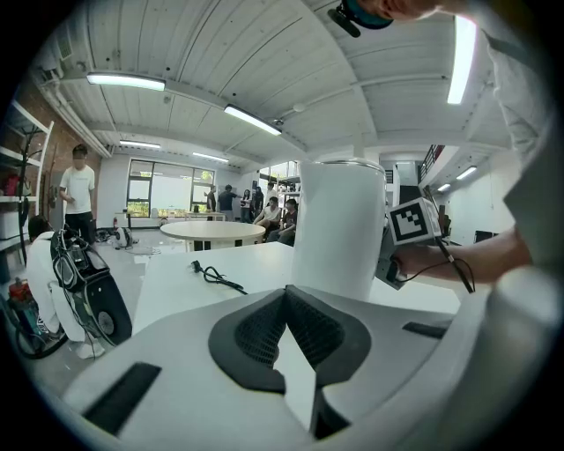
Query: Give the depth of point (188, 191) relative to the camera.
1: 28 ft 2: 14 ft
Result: 2
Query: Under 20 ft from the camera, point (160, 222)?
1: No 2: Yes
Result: 2
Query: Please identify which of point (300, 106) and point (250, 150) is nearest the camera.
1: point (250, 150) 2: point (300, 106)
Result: 2
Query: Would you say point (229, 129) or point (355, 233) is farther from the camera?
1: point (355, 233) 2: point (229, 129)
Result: 2
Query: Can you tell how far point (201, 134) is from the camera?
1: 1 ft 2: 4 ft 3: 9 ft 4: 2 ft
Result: 3
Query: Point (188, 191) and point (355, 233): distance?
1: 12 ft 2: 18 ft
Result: 2
